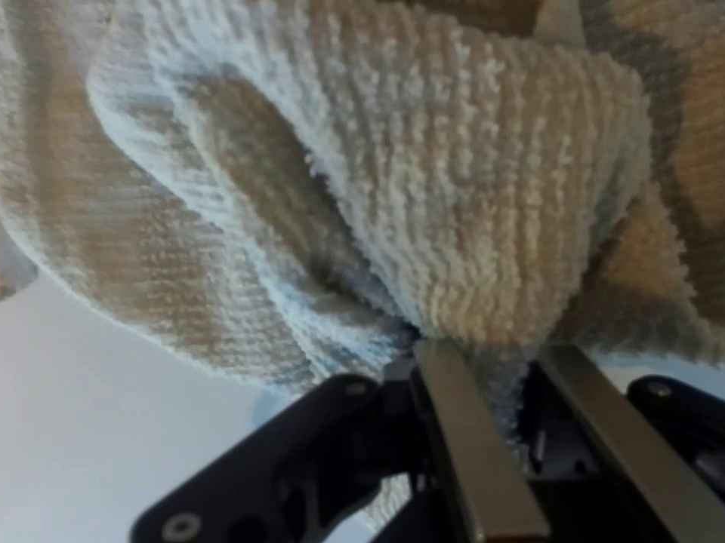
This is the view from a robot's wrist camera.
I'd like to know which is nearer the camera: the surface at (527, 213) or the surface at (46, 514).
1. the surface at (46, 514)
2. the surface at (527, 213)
2
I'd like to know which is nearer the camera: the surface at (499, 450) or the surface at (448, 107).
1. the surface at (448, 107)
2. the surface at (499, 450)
2
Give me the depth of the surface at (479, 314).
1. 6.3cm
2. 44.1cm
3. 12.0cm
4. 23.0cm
3
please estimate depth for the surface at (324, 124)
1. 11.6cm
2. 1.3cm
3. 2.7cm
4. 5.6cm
1
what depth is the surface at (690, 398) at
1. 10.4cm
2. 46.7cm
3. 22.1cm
1
